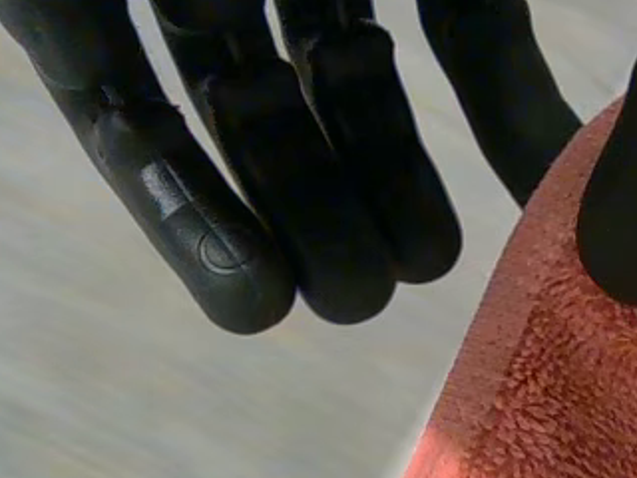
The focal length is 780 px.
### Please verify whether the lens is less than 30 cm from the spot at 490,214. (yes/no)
no

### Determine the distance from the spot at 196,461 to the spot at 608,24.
Straight line: 46.7 cm.

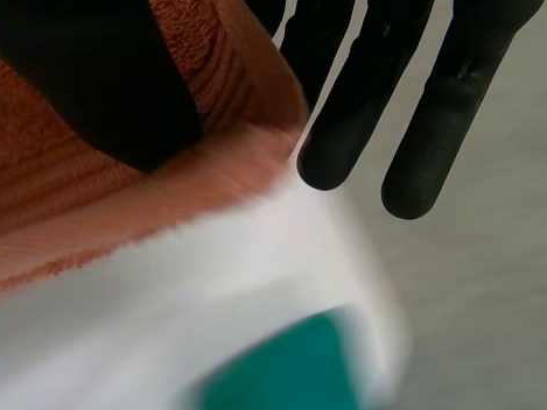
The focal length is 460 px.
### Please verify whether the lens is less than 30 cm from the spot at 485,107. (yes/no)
no

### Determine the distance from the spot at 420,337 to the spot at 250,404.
Straight line: 42.1 cm.

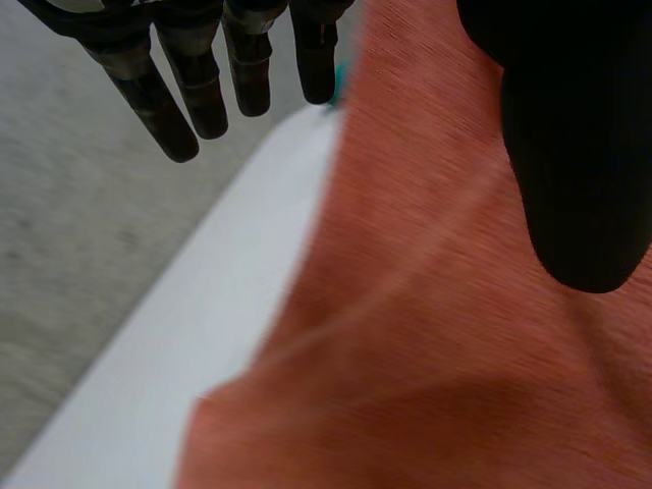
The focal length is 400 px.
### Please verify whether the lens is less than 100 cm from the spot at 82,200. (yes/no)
yes

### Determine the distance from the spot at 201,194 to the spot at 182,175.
Straight line: 4.2 cm.

